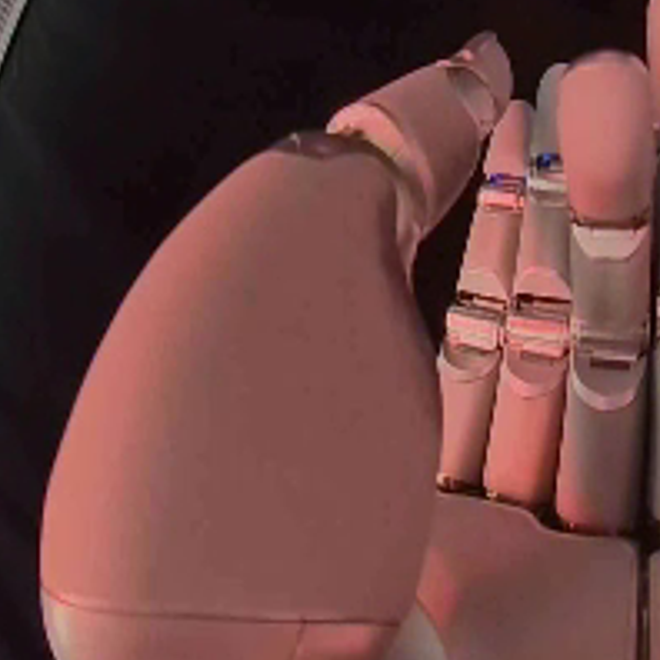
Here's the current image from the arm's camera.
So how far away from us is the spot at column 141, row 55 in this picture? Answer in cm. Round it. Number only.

86

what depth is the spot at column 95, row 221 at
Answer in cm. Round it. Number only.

86

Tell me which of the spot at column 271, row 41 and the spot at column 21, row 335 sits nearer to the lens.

spot at column 271, row 41

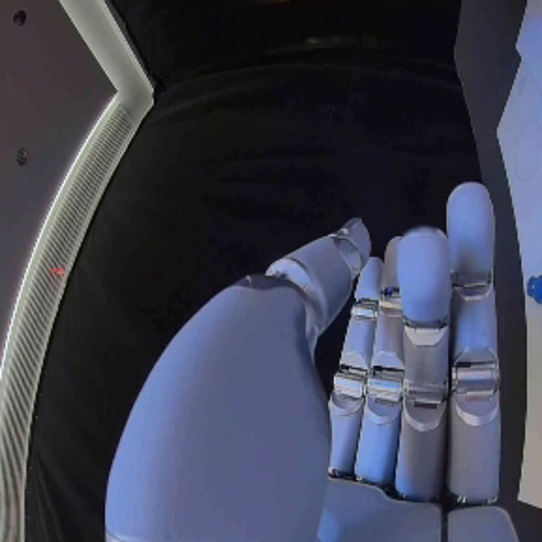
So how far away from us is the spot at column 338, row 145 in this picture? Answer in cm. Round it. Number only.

82

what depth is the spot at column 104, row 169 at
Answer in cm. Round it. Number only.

131

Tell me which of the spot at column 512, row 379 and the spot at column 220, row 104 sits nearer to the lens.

spot at column 512, row 379

